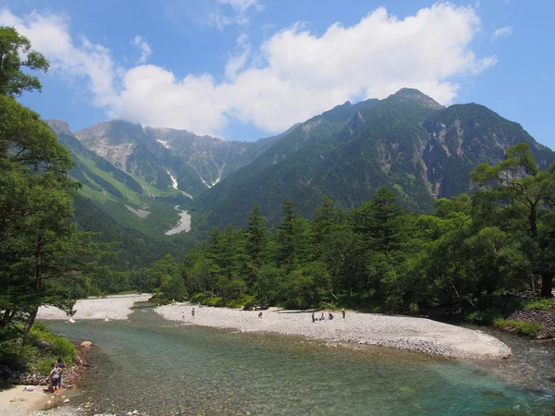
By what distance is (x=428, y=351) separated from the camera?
81.0 feet

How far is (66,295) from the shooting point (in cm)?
2045

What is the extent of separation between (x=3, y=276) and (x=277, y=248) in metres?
56.0

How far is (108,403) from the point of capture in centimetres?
1650

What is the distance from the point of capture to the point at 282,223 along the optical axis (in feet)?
254

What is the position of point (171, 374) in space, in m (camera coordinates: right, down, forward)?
(-6.65, 10.48, 21.53)

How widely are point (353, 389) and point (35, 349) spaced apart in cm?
1915

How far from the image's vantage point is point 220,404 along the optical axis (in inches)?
640

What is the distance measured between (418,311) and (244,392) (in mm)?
32189

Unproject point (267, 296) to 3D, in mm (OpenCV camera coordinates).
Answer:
(-1730, 15734, 61094)

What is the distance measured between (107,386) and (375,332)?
886 inches

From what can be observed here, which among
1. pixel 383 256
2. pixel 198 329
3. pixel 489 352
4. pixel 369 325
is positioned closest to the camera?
pixel 489 352

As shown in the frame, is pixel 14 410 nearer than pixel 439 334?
Yes

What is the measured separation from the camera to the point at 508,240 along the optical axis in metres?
33.3

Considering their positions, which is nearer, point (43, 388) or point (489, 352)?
point (43, 388)

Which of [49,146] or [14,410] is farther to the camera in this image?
[49,146]

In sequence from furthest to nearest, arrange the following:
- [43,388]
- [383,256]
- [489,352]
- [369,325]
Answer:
1. [383,256]
2. [369,325]
3. [489,352]
4. [43,388]

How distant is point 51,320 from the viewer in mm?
53438

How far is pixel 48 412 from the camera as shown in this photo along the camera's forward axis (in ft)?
48.8

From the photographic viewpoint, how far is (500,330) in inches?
1183

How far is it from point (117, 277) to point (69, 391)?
6682 millimetres

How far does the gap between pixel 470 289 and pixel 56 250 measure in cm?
4262

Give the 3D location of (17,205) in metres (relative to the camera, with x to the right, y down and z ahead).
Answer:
(-11.11, -0.10, 14.64)
